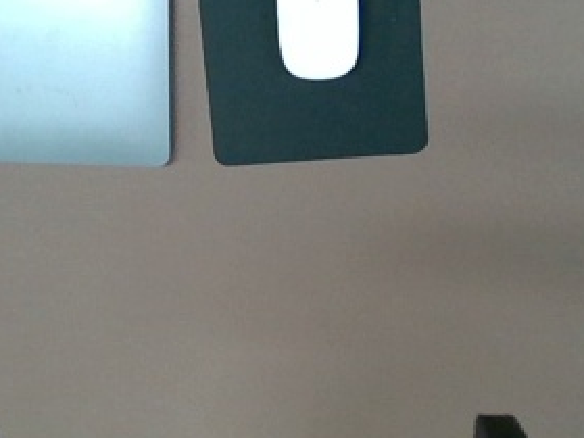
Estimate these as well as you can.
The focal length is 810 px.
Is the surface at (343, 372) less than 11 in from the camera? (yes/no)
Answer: no
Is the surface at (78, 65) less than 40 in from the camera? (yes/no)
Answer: yes
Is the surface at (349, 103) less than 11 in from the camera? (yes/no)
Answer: no
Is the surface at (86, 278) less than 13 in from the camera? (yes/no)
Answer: no
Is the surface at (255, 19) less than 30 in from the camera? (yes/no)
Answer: yes
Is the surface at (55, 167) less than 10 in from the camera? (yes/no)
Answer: no
